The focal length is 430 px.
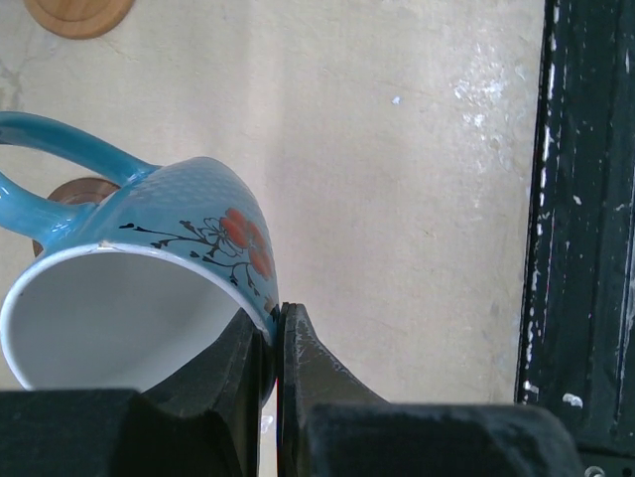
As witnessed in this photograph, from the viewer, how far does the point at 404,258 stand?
30.7 centimetres

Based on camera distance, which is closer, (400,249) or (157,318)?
(157,318)

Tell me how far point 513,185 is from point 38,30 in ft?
1.216

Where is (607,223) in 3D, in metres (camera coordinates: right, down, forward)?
(0.197, -0.010, 0.298)

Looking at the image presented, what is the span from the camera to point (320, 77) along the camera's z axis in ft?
1.009

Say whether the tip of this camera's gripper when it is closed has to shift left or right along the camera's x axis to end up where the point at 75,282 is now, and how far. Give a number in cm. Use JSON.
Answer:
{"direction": "left", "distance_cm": 6.5}

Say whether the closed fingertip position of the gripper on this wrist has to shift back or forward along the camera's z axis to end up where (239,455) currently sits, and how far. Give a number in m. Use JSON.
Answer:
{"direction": "back", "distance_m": 0.076}

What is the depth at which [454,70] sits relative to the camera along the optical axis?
0.999ft

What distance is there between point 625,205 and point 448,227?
0.117 meters

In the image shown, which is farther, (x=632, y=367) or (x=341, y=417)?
(x=632, y=367)

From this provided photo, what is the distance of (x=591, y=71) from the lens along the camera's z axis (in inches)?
11.73

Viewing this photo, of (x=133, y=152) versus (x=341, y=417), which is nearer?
(x=341, y=417)

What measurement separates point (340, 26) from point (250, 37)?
6.6cm

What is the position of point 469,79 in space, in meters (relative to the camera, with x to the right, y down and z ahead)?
(0.107, -0.111, 0.304)

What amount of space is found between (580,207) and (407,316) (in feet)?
0.458

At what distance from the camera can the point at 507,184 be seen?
30.4 centimetres

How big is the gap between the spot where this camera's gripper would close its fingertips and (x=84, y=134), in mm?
95

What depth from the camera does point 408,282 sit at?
1.007 ft

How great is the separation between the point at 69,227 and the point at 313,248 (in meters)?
0.202

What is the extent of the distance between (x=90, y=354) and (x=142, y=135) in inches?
8.32

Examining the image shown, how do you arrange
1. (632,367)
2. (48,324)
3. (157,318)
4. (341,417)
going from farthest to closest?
(632,367)
(157,318)
(48,324)
(341,417)

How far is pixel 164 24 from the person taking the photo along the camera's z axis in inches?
12.22

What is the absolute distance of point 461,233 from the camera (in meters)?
0.306

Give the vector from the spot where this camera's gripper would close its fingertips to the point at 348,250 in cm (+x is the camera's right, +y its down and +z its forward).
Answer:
(3.7, -1.7, 16.1)

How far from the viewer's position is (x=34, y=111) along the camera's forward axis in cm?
31.4

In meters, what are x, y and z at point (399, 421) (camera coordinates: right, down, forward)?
(0.006, 0.014, 0.032)

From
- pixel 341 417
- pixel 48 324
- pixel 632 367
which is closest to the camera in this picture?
pixel 341 417
